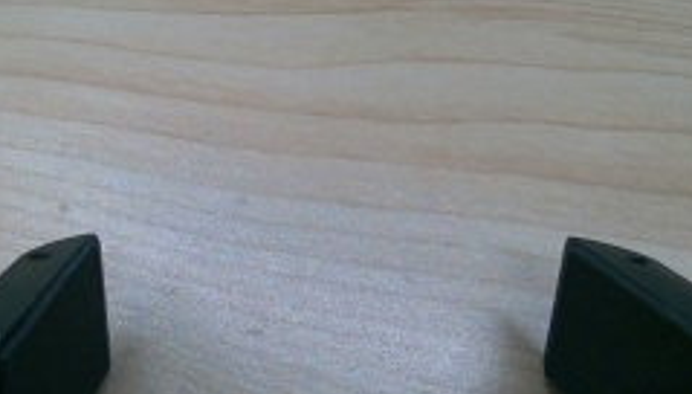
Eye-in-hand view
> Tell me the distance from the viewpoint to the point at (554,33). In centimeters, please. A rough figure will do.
Its depth is about 15 cm.
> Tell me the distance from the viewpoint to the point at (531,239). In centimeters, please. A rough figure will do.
Its depth is about 12 cm.
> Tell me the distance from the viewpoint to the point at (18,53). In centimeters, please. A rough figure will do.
Its depth is about 13 cm.
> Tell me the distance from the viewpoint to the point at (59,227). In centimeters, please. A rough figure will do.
Its depth is about 11 cm.
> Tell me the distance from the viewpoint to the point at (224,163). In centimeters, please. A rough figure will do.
Its depth is about 12 cm.
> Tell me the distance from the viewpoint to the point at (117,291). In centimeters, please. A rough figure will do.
Its depth is about 10 cm.
